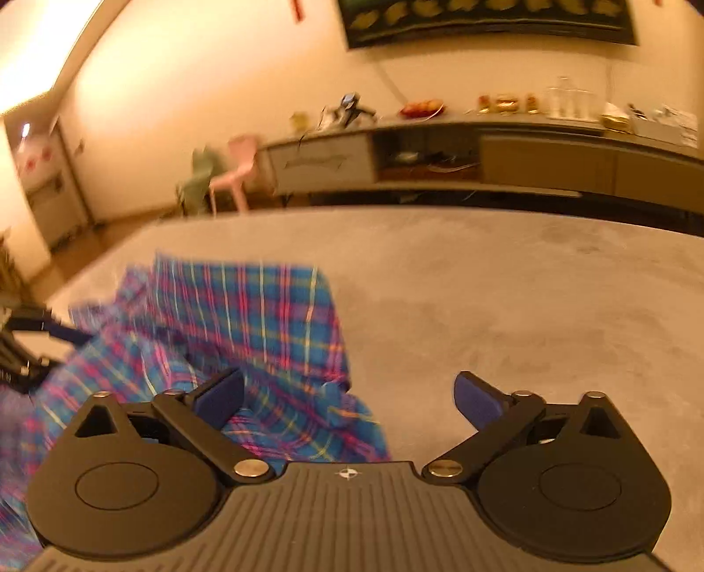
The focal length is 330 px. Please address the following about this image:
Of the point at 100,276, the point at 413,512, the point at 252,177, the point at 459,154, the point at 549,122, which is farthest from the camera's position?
the point at 252,177

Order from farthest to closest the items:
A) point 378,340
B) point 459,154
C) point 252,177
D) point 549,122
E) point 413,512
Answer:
point 252,177, point 459,154, point 549,122, point 378,340, point 413,512

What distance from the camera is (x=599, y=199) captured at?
1021 mm

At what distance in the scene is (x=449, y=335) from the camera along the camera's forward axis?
8.26 inches

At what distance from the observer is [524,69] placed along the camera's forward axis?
1.11 metres

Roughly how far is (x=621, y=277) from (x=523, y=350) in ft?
0.42

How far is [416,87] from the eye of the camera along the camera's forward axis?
4.567ft

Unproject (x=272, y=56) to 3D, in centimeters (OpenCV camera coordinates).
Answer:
(-49.8, -146.9, 155.4)

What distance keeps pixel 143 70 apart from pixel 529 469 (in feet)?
10.91

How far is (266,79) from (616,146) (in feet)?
6.33

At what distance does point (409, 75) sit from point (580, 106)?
85.0 cm

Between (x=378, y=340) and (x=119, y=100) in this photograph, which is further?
(x=119, y=100)

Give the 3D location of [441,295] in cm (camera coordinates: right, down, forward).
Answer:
(6.6, -0.1, 24.4)

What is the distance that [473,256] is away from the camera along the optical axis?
10.94 inches

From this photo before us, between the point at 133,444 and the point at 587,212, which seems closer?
the point at 133,444

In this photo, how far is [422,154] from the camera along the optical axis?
56.91 inches

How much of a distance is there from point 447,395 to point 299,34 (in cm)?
202.2

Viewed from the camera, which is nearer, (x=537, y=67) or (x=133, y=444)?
(x=133, y=444)

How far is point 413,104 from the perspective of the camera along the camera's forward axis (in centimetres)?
136.0

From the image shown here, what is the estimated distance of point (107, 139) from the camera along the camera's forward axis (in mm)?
2556

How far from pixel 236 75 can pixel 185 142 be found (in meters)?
0.82

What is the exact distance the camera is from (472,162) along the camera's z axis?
1305 mm

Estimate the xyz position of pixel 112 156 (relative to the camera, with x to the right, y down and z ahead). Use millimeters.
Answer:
(-2699, -1574, 2677)
